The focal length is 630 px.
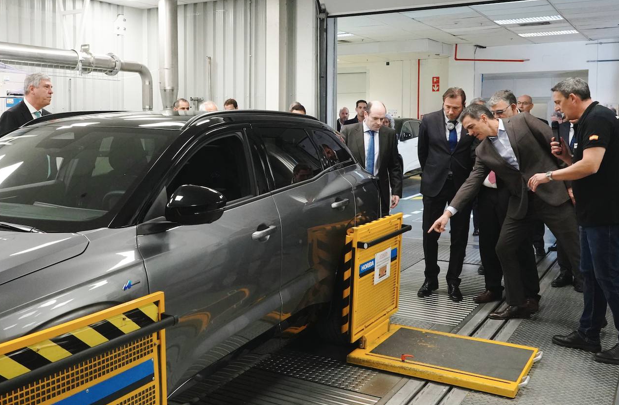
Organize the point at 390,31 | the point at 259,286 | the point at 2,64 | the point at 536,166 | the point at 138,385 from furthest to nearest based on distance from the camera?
the point at 390,31 > the point at 2,64 > the point at 536,166 > the point at 259,286 > the point at 138,385

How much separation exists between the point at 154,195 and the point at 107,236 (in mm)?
304

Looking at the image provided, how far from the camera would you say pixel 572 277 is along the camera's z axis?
600cm

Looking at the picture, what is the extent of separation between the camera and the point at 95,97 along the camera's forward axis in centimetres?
979

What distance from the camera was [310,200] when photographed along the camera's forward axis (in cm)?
354

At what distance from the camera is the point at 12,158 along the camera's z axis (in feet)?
9.75

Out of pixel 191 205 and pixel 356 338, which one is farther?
pixel 356 338

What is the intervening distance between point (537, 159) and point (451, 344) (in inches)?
59.6

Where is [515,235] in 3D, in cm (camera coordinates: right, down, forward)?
(157, 25, 478)

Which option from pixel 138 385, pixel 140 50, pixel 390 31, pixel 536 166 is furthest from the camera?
pixel 390 31

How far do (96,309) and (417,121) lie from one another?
44.2ft

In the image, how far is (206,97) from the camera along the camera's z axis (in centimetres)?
1050

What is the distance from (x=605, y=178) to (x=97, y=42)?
8452 millimetres

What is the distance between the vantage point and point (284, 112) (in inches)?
145

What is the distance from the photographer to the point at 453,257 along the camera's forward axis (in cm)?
542

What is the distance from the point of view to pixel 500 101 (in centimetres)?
538

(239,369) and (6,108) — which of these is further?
(6,108)

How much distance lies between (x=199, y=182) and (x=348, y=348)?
6.08 ft

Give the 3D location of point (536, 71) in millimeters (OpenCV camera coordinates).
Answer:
(7037, -4082, 19500)

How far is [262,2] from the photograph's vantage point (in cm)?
972

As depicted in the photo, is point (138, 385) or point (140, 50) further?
point (140, 50)

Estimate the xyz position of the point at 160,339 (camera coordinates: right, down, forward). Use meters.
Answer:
(-0.53, 0.48, 2.22)

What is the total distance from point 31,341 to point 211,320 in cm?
97
